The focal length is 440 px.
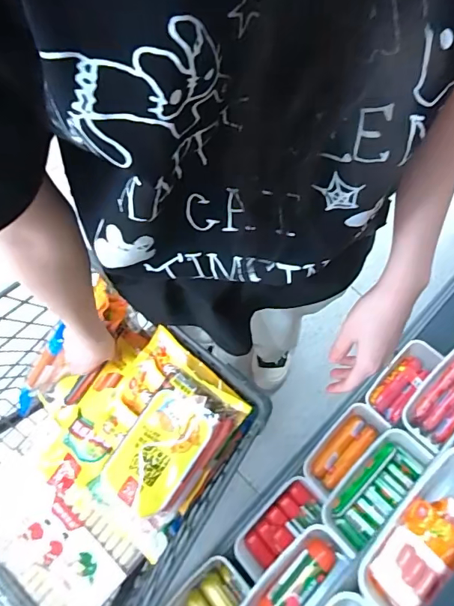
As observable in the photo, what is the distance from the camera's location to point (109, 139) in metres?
0.189

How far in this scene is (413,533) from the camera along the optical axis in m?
0.563

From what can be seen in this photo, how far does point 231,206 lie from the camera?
29.6cm

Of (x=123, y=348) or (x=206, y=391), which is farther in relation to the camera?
(x=123, y=348)

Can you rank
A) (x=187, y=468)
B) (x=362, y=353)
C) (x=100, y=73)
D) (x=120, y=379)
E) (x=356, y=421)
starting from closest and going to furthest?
(x=100, y=73) < (x=362, y=353) < (x=187, y=468) < (x=120, y=379) < (x=356, y=421)

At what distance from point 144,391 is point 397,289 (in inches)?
14.70

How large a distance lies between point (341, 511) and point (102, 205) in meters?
0.708

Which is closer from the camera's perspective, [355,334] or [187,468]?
[355,334]

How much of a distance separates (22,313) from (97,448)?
0.719 feet

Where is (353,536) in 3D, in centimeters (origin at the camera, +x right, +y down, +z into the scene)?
(22.0, 40.0, 78.1)

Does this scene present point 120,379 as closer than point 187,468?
No

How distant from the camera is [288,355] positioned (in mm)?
1207

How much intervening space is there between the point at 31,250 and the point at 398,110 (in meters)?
0.289

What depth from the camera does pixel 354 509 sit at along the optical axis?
2.588 ft

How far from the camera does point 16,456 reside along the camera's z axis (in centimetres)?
77.7

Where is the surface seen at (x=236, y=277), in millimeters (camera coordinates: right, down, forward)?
(8, -21, 344)

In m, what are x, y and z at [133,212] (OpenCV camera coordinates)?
(-0.052, -0.051, 0.245)

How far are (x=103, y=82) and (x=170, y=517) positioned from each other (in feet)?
1.722

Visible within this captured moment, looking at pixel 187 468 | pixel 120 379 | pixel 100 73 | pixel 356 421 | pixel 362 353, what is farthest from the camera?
pixel 356 421

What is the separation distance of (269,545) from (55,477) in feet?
1.820

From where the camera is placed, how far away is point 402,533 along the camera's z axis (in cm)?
55.6

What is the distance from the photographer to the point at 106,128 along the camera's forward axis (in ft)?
0.609

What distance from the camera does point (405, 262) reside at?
0.374 metres
